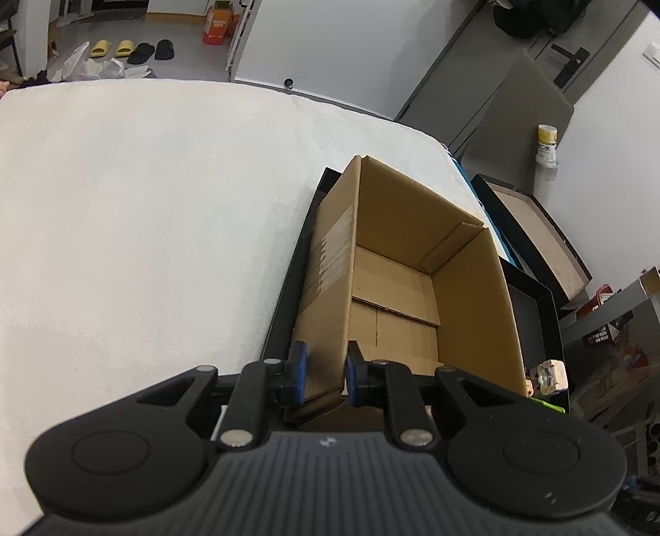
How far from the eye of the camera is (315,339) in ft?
0.55

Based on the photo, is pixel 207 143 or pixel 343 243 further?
pixel 207 143

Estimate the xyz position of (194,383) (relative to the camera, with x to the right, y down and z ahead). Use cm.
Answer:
(-4.0, 3.2, 8.3)

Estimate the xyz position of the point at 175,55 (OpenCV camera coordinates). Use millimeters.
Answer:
(-874, -1283, 1285)

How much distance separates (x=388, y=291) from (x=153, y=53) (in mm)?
1898

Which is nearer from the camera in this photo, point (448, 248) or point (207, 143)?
point (448, 248)

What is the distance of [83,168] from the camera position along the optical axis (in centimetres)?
24.4

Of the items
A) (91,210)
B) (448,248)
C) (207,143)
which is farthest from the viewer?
(207,143)

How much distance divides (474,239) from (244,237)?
0.752 feet

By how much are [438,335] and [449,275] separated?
2.58 inches

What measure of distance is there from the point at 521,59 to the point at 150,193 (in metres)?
0.88

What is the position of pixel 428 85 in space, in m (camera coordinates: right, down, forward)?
(0.542, -1.011, 1.346)

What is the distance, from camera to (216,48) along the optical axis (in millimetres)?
1478

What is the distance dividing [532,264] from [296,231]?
507 millimetres

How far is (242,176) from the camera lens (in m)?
0.33

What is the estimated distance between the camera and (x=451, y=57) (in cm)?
117.4

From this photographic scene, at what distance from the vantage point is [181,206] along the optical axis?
0.27 meters

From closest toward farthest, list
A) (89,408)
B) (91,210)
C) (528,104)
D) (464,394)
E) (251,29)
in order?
(464,394) → (89,408) → (91,210) → (528,104) → (251,29)

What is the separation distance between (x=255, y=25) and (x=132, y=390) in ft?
4.76

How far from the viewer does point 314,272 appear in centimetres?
21.7

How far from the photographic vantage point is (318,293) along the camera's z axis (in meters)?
0.20

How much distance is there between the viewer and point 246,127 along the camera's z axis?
1.249ft
